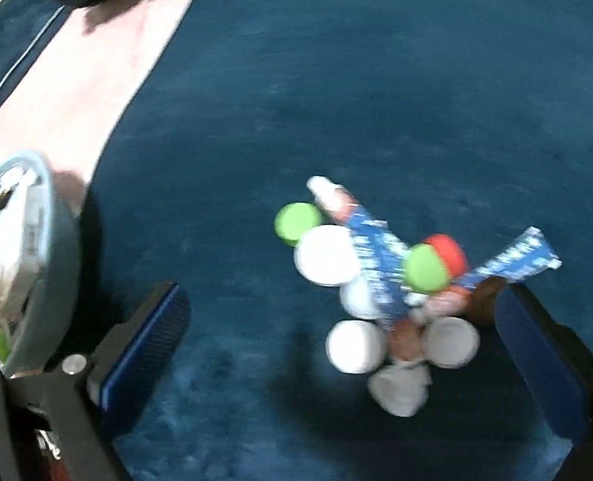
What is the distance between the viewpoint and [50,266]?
0.256 m

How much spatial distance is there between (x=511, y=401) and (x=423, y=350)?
65mm

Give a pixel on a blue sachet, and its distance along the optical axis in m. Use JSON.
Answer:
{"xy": [522, 258], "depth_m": 0.193}

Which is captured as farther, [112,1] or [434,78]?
[112,1]

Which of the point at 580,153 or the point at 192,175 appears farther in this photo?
the point at 192,175

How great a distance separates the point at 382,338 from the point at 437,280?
46 millimetres

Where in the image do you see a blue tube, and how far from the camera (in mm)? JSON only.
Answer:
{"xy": [373, 250], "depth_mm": 217}

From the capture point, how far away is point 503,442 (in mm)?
166

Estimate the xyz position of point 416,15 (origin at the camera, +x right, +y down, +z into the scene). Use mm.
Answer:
(112, -214, 287)

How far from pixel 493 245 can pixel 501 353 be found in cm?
6.9

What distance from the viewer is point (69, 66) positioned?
506 mm

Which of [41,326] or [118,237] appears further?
[118,237]

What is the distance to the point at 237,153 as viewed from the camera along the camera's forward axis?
305 mm

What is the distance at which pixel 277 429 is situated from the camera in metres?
0.218

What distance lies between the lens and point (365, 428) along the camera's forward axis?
200 mm

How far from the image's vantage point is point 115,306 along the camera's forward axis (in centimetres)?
29.7

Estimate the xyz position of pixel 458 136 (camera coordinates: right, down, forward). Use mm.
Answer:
(117, -74, 239)

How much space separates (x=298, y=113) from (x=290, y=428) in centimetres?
24.4

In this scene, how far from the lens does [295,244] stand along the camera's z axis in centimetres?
25.2
